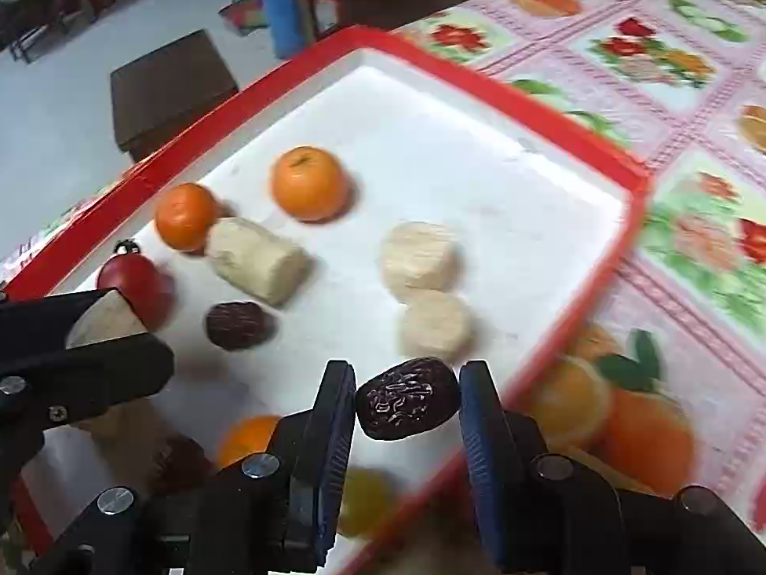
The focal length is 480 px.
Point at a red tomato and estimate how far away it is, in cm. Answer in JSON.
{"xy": [150, 292], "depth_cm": 19.3}
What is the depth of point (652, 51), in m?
0.311
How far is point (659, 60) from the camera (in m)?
0.304
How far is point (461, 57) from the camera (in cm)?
30.6
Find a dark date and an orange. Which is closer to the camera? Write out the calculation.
Dark date: at (415, 395), depth ≈ 11.4 cm
Orange: at (311, 186), depth ≈ 20.8 cm
Compare the depths: 11.4 < 20.8
Closer to the camera: dark date
